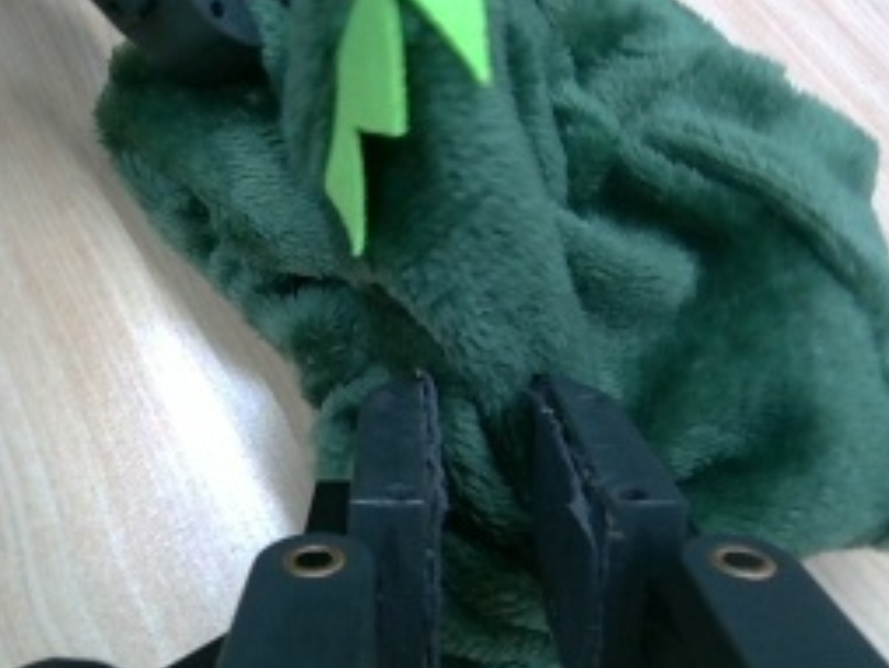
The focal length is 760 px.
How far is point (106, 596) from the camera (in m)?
0.126
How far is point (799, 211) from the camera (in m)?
0.111
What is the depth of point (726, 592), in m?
0.066
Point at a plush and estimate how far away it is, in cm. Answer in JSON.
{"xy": [624, 243], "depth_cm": 12.1}
